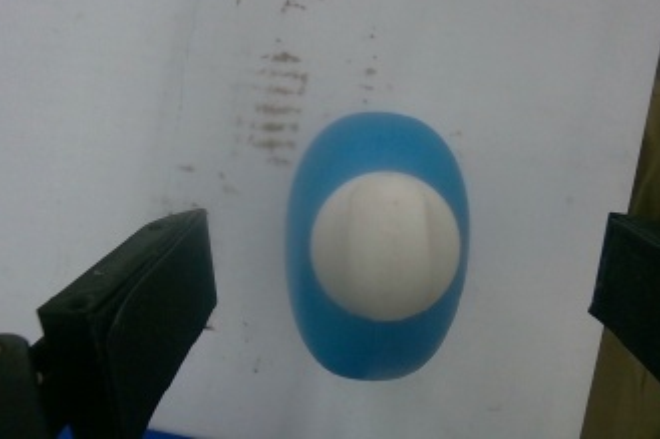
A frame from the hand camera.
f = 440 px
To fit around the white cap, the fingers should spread 3 centimetres.
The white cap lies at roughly 9 centimetres from the camera.
